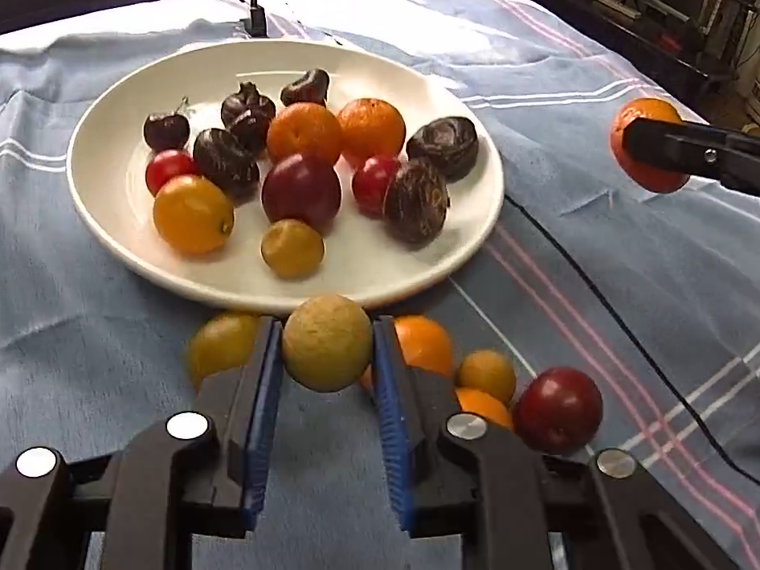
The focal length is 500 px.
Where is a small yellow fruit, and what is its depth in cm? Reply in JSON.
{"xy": [328, 342], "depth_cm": 10.8}
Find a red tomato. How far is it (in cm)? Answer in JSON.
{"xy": [171, 164], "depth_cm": 25.3}
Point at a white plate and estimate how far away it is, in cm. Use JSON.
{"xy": [368, 265], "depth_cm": 24.9}
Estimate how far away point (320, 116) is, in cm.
27.9
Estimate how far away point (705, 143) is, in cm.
14.1
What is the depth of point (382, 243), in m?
0.26
